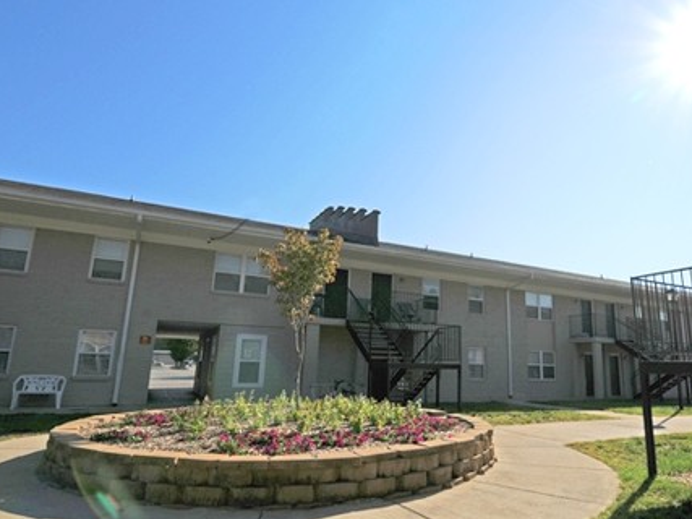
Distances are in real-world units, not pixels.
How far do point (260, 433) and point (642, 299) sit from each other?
6.03m

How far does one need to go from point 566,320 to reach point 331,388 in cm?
1233

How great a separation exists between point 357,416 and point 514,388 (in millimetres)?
14910

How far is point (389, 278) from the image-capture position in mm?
18820

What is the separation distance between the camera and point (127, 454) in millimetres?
5302

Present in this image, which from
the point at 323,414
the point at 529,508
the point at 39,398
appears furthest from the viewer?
the point at 39,398

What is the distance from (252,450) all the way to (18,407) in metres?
11.1

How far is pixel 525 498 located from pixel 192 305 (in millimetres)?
12809

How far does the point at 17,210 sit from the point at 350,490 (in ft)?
44.2

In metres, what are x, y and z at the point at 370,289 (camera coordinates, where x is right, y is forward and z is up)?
(1.02, 18.28, -1.16)

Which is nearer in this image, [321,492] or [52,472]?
[321,492]

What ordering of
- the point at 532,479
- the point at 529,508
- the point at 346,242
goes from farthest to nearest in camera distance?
the point at 346,242, the point at 532,479, the point at 529,508

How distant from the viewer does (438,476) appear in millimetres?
5553

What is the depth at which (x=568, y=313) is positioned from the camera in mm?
22062

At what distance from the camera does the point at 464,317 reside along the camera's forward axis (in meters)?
19.7

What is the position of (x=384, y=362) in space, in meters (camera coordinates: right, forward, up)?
(1.33, 15.41, -3.33)

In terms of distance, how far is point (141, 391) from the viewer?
14.9 meters

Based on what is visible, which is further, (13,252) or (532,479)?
(13,252)

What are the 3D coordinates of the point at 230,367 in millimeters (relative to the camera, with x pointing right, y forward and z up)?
(-3523, 15797, -3440)

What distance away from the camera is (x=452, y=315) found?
769 inches

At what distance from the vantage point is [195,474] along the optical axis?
5028mm

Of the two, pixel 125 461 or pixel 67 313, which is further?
pixel 67 313

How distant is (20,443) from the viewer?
889 cm
